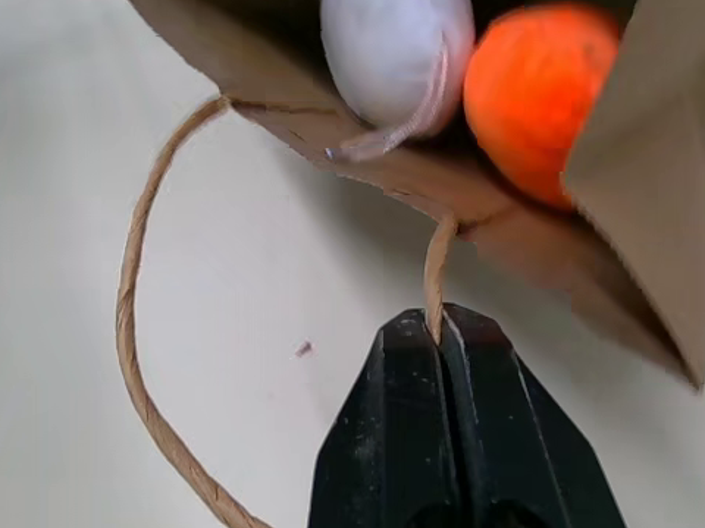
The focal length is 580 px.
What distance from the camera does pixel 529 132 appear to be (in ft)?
0.513

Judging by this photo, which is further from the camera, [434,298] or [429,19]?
[429,19]

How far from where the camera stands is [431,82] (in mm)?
174

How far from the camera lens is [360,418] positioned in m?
0.068

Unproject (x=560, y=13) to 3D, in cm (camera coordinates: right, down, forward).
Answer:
(5.9, -7.1, 16.2)

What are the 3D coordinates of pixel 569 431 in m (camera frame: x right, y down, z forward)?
(0.025, 0.019, 0.065)

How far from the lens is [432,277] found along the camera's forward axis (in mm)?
97

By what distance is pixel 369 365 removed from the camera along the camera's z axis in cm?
7.7

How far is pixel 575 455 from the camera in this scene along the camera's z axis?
0.063m

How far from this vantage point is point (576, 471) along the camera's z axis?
0.202ft

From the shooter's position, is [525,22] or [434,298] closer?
[434,298]

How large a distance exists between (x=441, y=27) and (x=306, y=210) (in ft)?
0.327

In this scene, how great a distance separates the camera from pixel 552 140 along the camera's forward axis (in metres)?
0.154

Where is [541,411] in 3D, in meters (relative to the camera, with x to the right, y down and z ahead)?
(0.022, 0.017, 0.067)

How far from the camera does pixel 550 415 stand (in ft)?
0.219

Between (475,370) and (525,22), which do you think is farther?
(525,22)

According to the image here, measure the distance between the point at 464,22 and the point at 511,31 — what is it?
19mm

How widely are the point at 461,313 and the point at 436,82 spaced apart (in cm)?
10.9

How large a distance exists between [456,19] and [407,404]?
0.143 metres

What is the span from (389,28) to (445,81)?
23mm
